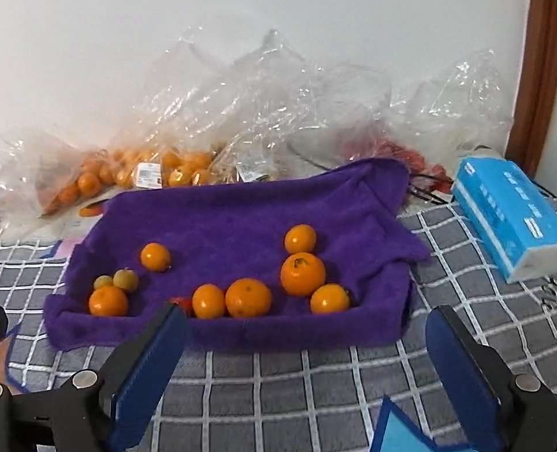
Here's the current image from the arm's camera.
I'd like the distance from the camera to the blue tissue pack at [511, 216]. Around 306 millimetres.
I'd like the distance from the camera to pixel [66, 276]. Around 336 millimetres.
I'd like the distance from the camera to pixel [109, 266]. Around 380 millimetres.
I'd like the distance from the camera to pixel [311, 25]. Around 462 millimetres.
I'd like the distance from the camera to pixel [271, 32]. Around 469 millimetres.
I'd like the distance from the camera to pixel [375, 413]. Around 243 millimetres.
